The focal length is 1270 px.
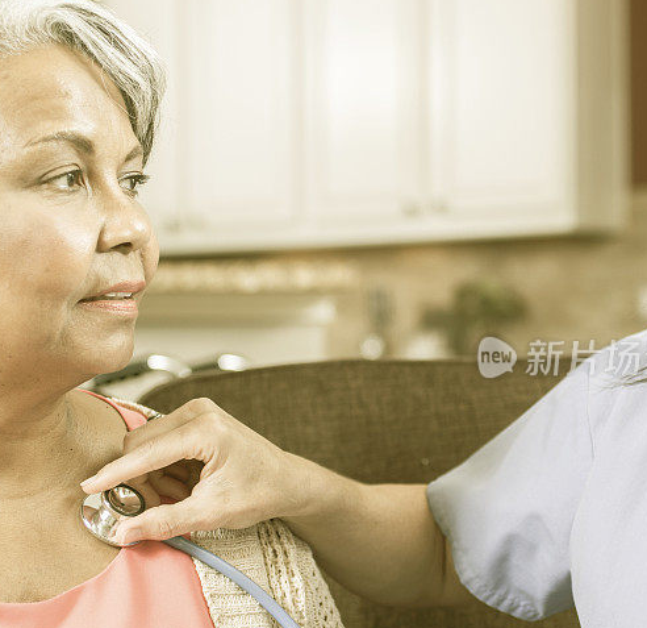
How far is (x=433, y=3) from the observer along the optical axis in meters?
4.89

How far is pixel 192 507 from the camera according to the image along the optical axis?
107cm

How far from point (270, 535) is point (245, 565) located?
49 millimetres

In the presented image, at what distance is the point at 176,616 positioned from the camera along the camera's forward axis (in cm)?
107

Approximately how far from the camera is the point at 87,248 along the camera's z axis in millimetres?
986

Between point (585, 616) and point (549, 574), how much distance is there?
0.35 ft

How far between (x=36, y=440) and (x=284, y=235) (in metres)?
4.12

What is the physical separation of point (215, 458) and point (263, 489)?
0.05m

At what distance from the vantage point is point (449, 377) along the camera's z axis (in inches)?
57.2

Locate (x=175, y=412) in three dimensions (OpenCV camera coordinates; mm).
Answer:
(-132, 88, 1122)

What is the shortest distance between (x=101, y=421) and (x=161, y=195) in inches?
167

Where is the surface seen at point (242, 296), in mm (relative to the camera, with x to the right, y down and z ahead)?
(-175, -37, 2741)

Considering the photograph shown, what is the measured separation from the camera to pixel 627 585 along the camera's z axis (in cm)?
104

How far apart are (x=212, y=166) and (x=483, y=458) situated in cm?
417

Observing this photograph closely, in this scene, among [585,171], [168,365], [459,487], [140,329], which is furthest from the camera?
[585,171]

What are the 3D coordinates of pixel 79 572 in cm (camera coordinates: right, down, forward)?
(-20, 22, 105)

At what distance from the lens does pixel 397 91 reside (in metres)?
4.97

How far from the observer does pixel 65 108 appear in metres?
1.01

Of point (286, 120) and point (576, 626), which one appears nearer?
point (576, 626)

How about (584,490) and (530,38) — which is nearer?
(584,490)

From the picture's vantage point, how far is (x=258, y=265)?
5515mm

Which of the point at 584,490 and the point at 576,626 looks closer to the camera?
the point at 584,490

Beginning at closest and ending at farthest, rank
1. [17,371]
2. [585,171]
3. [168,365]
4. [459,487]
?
[17,371] → [459,487] → [168,365] → [585,171]
